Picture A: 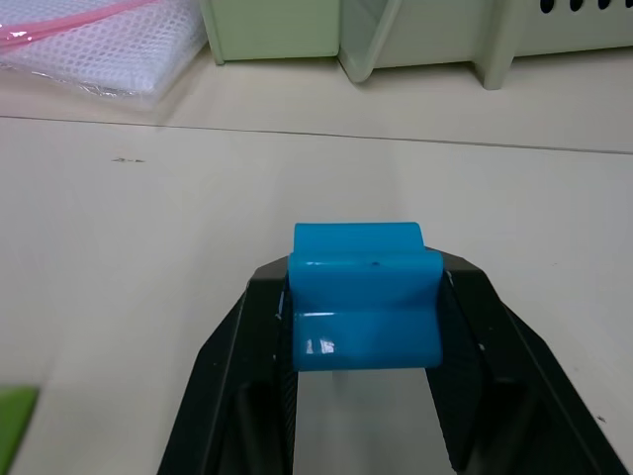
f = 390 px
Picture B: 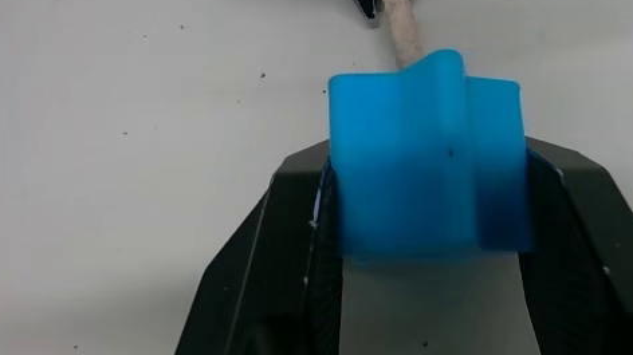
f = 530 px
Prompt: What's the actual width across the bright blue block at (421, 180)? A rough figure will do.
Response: 0.03m

